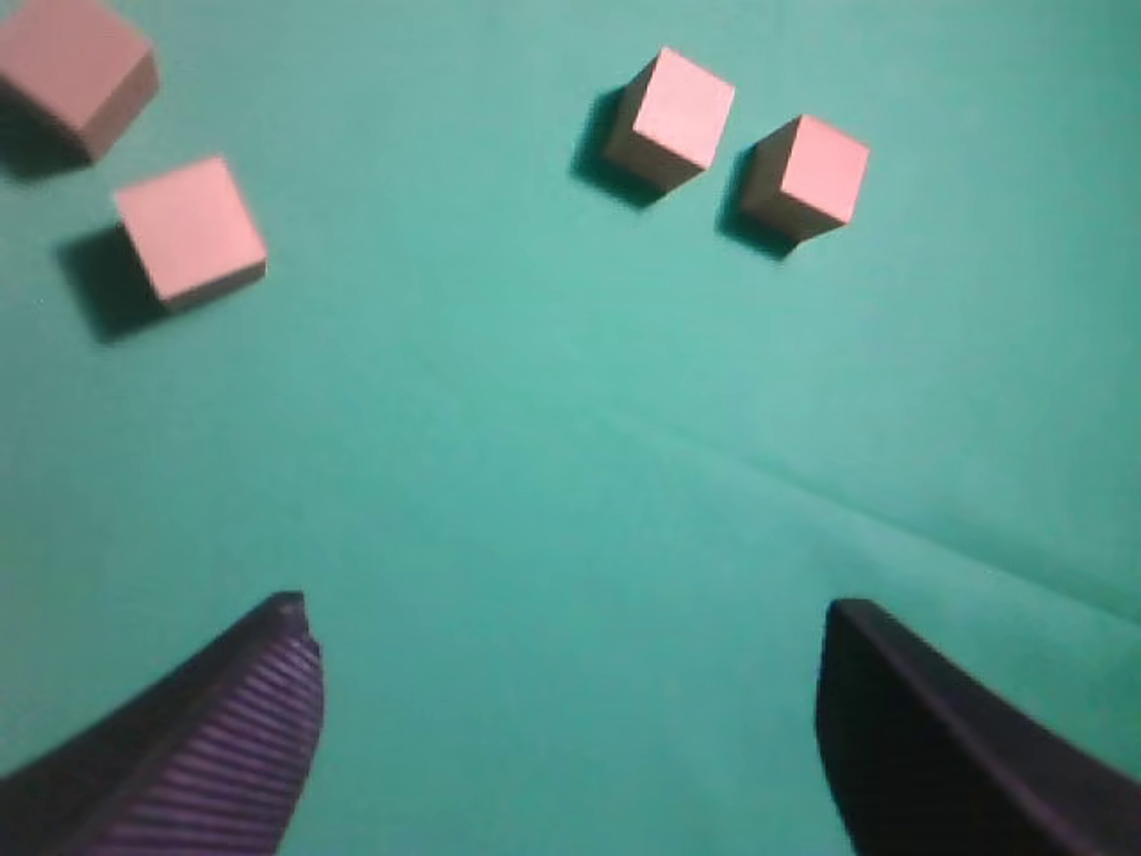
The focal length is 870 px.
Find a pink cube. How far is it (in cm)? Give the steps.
Location: (191, 230)
Endpoints: (139, 256), (247, 210)
Span in the image = sqrt((247 - 139)^2 + (256 - 210)^2) = 117 px
True span ≈ 3.1 cm
Depth = focal length * true span / span in the image = 870 * 3.1 / 117 = 23.1 cm
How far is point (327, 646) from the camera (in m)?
0.276
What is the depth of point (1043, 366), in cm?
38.0
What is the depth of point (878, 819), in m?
0.099
